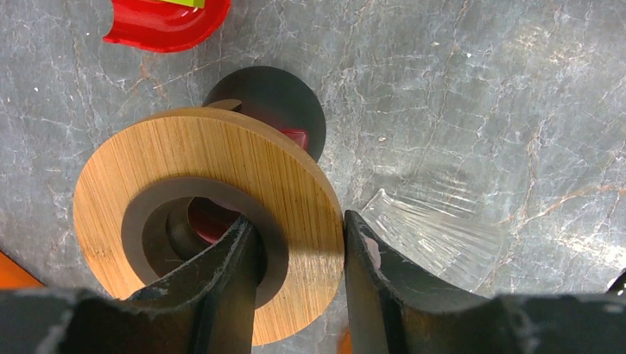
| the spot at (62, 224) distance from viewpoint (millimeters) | 319 |
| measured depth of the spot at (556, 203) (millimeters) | 286 |
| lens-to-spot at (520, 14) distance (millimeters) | 239 |
